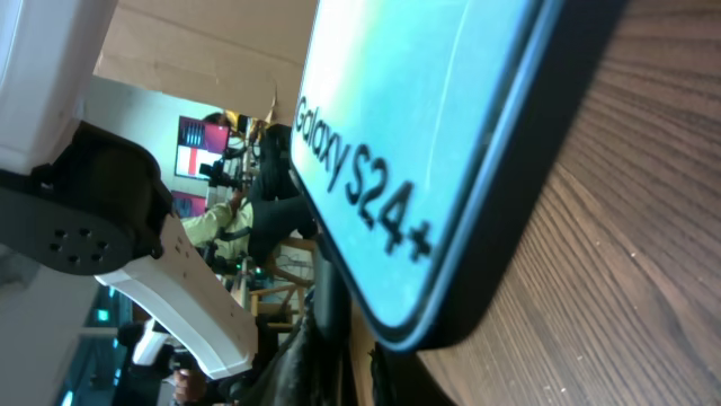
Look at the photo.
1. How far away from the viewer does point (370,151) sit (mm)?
About 52mm.
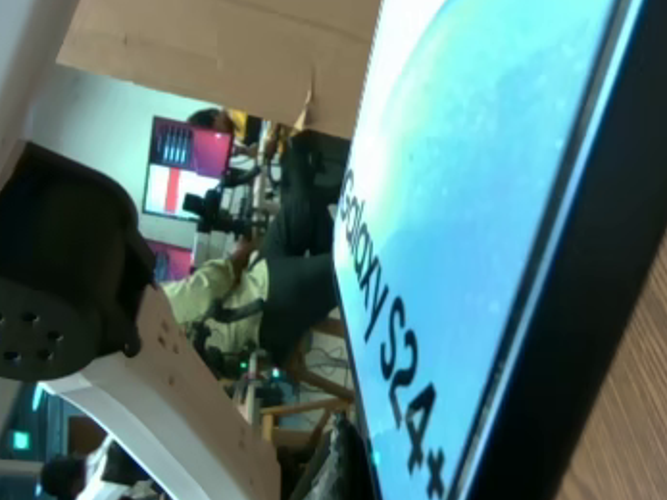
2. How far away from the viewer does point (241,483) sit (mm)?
About 400mm.
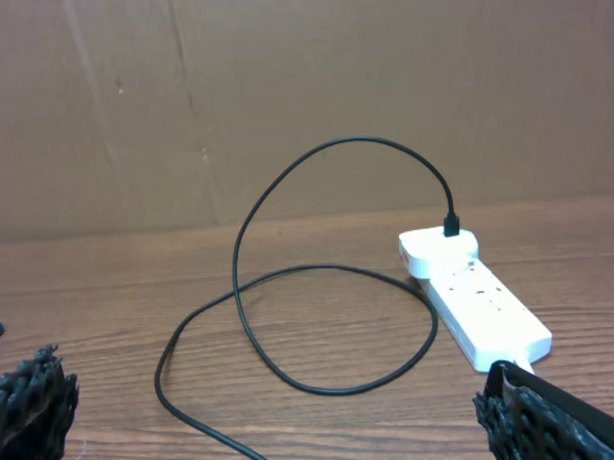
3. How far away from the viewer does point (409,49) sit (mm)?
About 531mm.
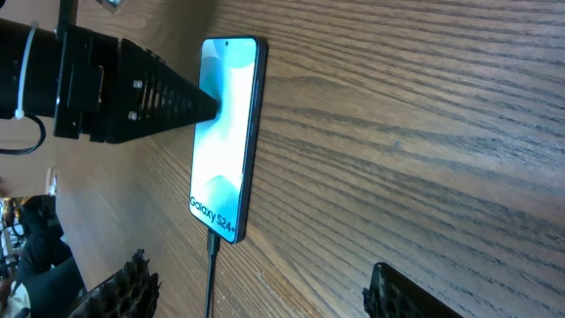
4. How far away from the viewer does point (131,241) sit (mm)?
About 425mm.
